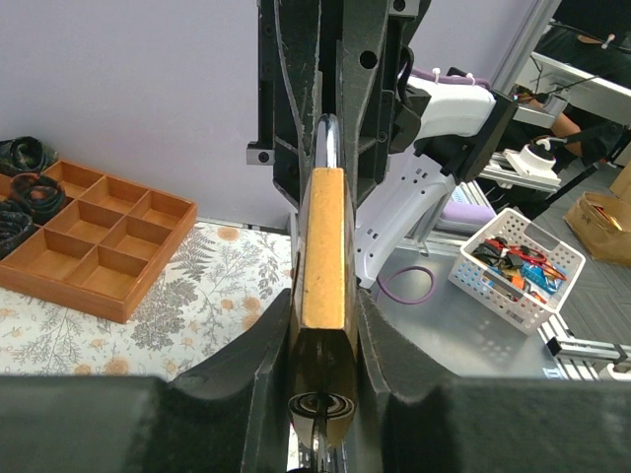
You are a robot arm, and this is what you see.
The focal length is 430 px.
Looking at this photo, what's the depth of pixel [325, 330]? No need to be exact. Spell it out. Three inches.
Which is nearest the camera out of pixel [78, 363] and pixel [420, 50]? Pixel [78, 363].
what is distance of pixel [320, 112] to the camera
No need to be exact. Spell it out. Seven inches.
